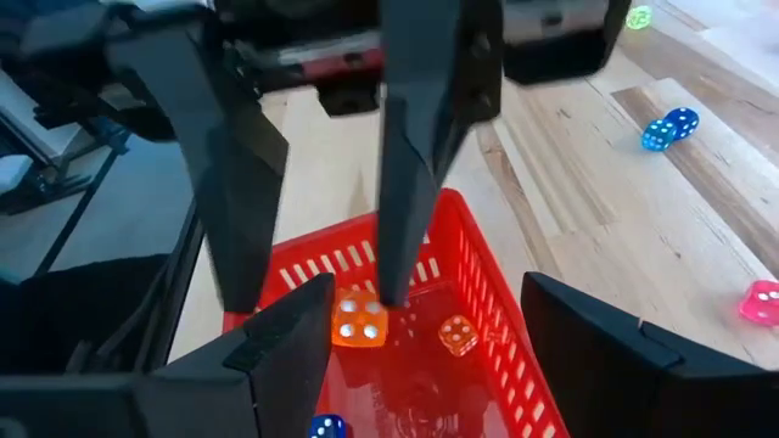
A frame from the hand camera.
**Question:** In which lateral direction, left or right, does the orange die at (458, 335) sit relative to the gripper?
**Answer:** Right.

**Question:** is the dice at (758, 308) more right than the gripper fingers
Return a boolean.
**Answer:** True

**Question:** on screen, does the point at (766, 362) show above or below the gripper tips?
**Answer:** Below.

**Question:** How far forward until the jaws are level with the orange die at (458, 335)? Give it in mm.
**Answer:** 59 mm.

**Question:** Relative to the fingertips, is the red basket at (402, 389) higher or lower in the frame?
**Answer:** Lower.

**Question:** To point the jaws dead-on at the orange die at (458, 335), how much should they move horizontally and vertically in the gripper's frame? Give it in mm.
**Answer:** Right: 18 mm and down: 61 mm.

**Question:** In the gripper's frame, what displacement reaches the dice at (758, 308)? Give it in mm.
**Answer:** Right: 143 mm, down: 39 mm and forward: 47 mm.

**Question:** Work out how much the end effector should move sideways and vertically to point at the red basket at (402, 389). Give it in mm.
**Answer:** Left: 9 mm and down: 84 mm.

